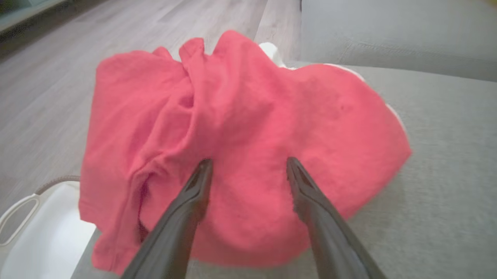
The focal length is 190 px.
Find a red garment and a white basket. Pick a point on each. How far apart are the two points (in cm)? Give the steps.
Red garment: pixel (248, 128), depth ≈ 10.3 cm
White basket: pixel (39, 232), depth ≈ 39.3 cm
Offset in the image plane ≈ 51.0 cm
Depth offset = 39.3 − 10.3 = 29.0 cm
Distance = √(offset in the image plane² + depth offset²) = √(51.0² + 29.0²) = 58.7 cm
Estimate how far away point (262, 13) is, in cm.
138.6
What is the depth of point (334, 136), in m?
0.119
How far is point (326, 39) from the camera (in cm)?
46.8
